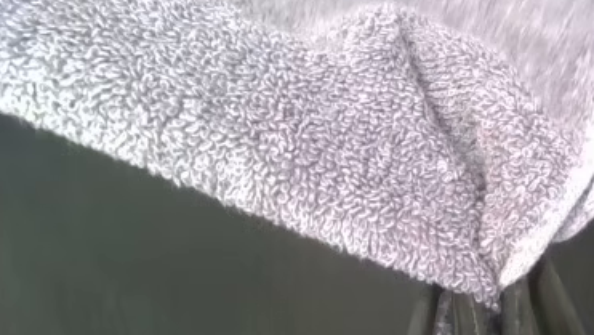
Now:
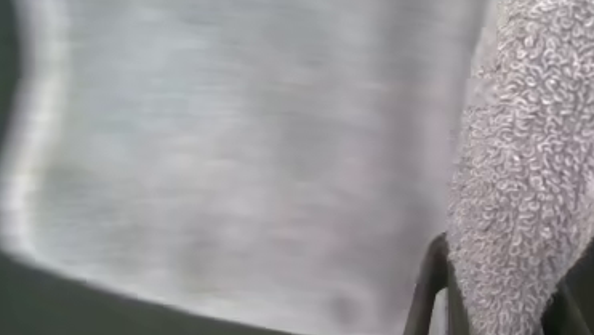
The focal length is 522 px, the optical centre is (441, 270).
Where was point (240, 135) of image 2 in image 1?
out of view
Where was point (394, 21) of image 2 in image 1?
out of view
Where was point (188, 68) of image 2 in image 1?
out of view
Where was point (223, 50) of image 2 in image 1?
out of view
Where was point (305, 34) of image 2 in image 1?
out of view
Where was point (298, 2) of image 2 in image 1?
out of view
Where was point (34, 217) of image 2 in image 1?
out of view
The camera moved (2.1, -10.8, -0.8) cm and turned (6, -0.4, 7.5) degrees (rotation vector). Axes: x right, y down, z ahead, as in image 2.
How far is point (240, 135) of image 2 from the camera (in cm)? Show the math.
Match in image 1: out of view, so can't triangulate
Depth ≈ 21.6 cm
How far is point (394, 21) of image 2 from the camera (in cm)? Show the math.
Match in image 1: out of view, so can't triangulate
Depth ≈ 20.6 cm
